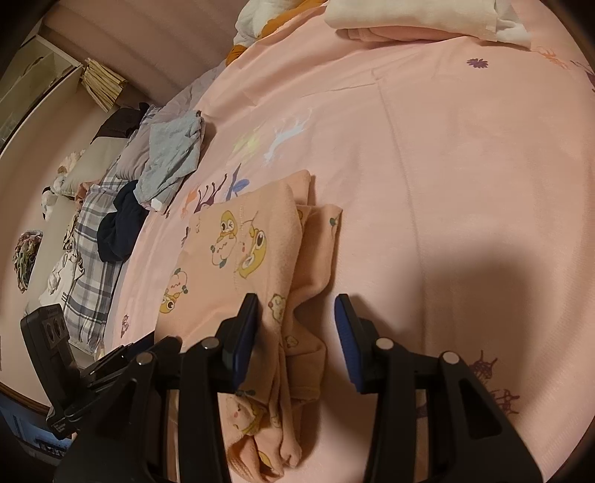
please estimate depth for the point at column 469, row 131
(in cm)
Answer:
11.0 cm
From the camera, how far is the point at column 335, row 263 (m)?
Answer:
0.141 m
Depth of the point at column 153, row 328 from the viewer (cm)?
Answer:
27.7 cm
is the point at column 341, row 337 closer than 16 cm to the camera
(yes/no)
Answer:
yes
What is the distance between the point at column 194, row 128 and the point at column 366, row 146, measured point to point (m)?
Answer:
0.445 m
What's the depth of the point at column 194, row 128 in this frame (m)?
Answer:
0.441 m
